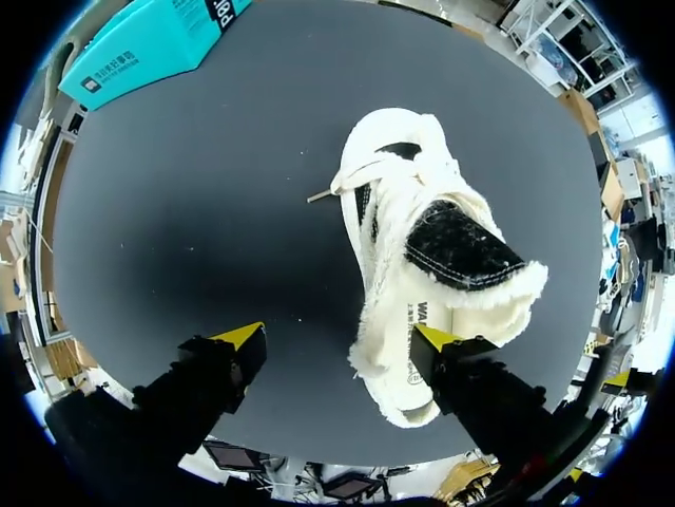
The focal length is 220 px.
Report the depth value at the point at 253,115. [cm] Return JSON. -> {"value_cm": 18}
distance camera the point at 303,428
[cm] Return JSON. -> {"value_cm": 18}
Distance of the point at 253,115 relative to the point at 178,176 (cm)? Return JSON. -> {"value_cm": 10}
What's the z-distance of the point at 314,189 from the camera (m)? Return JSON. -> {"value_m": 0.18}
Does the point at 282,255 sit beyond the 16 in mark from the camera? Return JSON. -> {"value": false}
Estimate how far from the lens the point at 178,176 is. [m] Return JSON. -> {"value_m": 0.18}
